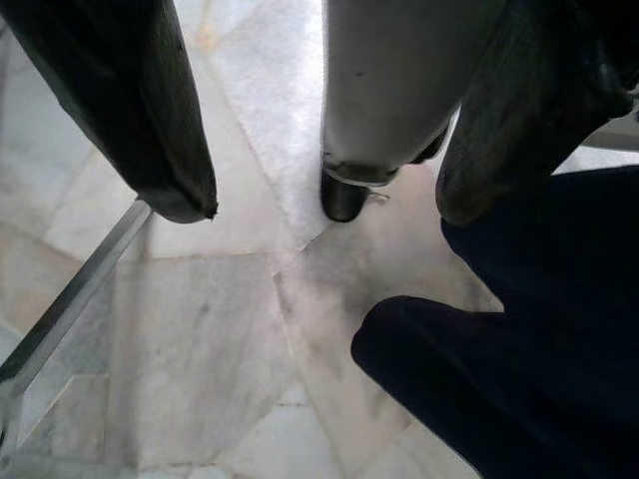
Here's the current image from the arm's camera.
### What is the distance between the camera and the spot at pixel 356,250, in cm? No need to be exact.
About 60 centimeters from the camera.

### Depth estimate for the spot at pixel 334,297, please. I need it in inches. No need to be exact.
Approximately 23 inches.

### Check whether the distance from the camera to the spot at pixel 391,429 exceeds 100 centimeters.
no

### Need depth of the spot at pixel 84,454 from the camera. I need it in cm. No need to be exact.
It's 58 centimeters away.

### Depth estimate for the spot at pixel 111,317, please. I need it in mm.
About 586 millimeters.

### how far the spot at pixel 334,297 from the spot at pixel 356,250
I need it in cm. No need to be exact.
My estimate is 8 centimeters.

